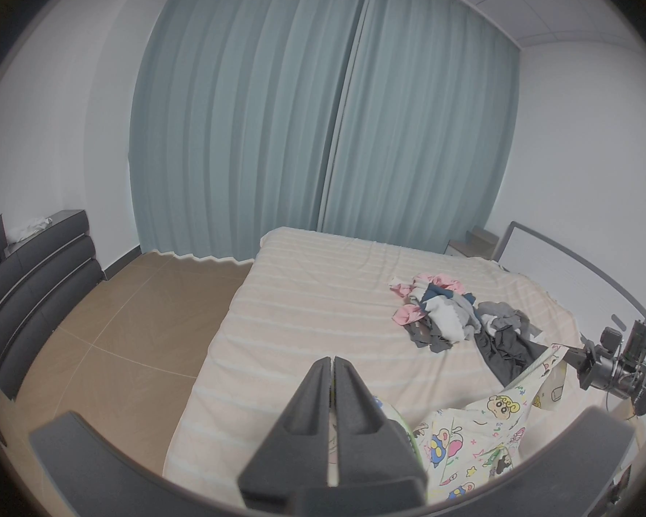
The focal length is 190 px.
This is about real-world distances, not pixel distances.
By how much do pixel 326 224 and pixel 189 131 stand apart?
1228 mm

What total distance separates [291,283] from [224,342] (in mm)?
318

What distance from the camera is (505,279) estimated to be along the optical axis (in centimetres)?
97.3

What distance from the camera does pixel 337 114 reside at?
1.059 metres

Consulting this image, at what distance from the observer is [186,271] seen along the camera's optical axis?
1292mm

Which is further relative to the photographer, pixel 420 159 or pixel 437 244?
pixel 437 244

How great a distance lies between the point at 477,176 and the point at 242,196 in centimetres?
204.6

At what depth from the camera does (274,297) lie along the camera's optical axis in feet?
1.980

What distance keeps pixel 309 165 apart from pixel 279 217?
435mm

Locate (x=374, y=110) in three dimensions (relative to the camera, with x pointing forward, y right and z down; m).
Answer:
(1.079, 0.349, -1.033)

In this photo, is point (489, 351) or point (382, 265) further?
point (382, 265)

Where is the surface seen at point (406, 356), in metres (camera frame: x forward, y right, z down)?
(0.453, 0.227, 0.269)

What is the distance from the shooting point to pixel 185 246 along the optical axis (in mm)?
1420

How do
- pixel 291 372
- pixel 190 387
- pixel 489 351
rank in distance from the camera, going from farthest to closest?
pixel 190 387 > pixel 489 351 > pixel 291 372

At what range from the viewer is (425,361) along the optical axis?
0.438 m

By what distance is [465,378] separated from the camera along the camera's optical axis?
38.4cm

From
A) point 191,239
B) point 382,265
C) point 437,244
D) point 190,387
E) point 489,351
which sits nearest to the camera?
point 489,351

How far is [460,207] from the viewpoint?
148.3 centimetres

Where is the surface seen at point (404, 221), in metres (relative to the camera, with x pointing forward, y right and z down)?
(1.502, 0.686, -0.316)

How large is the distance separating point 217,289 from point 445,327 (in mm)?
1303

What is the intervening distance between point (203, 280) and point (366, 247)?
116.3cm

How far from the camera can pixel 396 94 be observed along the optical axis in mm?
1026
